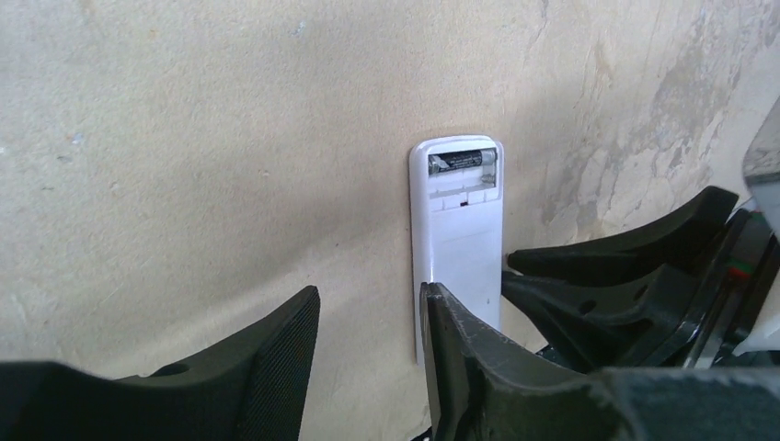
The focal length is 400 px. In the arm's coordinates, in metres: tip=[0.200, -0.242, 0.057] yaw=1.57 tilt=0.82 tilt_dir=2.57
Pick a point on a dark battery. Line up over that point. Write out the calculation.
Dark battery: pixel (453, 161)
Going straight down, the gripper lands at: (327, 258)
Gap right in the image: about 0.061 m
Gap up in the image: about 0.047 m
Image right, in the arm's axes = (cos(yaw), sin(yaw)) = (cos(1.57), sin(1.57)) = (0.001, 1.000)
Image up, in the arm's axes = (-sin(yaw), cos(yaw)) = (-1.000, 0.001)
Move = gap right * image right + gap up * image up = 0.061 * (0.001, 1.000) + 0.047 * (-1.000, 0.001) = (-0.047, 0.061) m
Goal = tip + move = (0.200, -0.242) + (-0.047, 0.061) = (0.153, -0.181) m
Distance to move = sqrt((-0.047)^2 + 0.061^2) = 0.077 m
Lined up before moving (within 0.02 m)? 0.077 >= 0.02, so no
